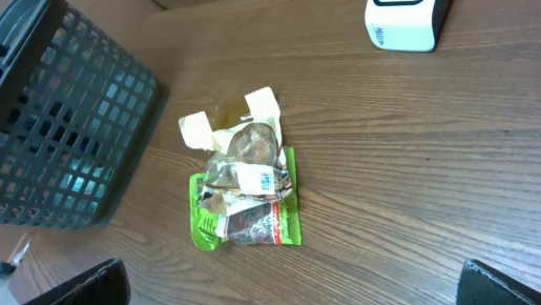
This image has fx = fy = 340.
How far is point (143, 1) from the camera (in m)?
1.031
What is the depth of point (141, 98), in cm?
69.1
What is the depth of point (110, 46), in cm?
62.8
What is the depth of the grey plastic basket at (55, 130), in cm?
56.0
